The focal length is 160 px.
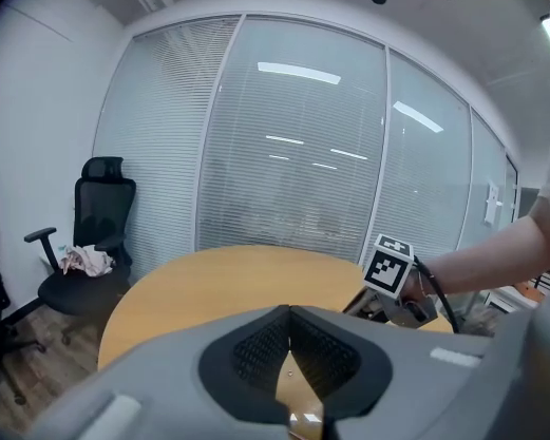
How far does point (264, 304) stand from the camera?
1.287ft

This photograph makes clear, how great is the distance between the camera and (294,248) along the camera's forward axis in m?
0.974

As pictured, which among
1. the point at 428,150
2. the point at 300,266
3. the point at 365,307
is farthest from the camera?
the point at 428,150

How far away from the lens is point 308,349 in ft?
0.260

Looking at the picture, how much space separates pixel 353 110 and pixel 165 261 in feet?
5.368

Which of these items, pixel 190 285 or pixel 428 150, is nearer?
pixel 190 285

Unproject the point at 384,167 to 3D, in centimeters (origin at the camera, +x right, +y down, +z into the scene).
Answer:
(70.7, -35.4, 87.8)

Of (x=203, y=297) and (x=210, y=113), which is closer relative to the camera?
(x=203, y=297)

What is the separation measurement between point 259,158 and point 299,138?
0.265m

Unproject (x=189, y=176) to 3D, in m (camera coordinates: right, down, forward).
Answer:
(-0.532, -0.271, 0.925)

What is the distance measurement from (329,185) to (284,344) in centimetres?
93.3

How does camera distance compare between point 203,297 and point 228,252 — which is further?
point 228,252

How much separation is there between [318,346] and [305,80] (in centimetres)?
122.9

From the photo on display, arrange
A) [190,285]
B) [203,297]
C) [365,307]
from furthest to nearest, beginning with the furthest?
[190,285] > [203,297] > [365,307]

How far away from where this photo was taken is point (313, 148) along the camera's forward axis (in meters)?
0.887

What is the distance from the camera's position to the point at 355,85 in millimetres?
809

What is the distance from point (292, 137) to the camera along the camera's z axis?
34.77 inches

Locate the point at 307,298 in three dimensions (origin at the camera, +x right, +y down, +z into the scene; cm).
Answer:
(9.6, 23.6, 44.1)

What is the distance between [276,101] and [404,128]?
2.957ft

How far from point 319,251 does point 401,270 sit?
31.90 inches

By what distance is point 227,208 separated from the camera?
3.134 ft

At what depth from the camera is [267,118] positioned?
871 millimetres

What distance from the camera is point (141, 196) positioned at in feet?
3.120
